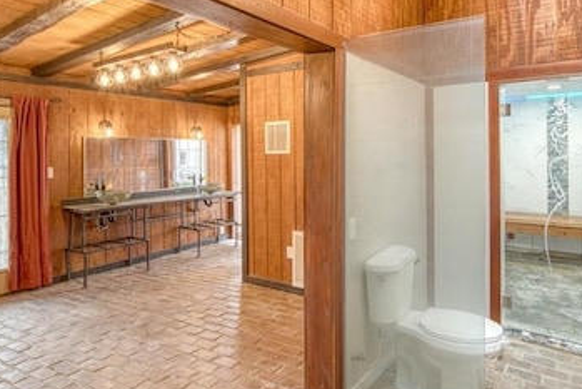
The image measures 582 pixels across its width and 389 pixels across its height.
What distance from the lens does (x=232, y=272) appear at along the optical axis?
5.41 metres

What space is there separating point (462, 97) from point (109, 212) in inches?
192

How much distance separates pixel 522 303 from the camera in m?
3.61

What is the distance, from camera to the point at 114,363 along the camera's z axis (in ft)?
10.6

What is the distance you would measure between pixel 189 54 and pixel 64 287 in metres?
3.08

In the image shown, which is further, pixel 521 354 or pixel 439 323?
pixel 521 354

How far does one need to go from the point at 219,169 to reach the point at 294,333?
4215 mm

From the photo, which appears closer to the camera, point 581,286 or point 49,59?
point 581,286

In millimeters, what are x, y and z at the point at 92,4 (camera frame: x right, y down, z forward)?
(-1357, -1354, 2912)

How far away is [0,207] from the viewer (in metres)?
4.93

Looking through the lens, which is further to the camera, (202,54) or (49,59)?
(49,59)

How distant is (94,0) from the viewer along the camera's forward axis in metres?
2.69

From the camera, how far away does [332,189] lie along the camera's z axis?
85.3 inches

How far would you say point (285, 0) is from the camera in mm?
1843

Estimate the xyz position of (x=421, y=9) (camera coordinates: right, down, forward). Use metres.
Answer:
(1.09, -1.55, 3.05)

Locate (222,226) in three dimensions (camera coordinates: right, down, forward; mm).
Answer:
(-1103, 495, 7342)

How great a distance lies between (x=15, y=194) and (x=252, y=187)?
255 centimetres

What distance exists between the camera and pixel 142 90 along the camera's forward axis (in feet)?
19.6

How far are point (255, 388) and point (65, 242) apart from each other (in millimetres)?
3690

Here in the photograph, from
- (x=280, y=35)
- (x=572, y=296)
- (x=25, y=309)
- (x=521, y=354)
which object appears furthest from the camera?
(x=25, y=309)

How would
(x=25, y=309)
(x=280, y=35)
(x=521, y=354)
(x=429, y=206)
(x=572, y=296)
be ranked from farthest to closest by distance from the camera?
(x=25, y=309) → (x=572, y=296) → (x=521, y=354) → (x=429, y=206) → (x=280, y=35)

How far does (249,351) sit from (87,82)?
13.4 feet

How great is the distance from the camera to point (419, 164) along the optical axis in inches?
88.6
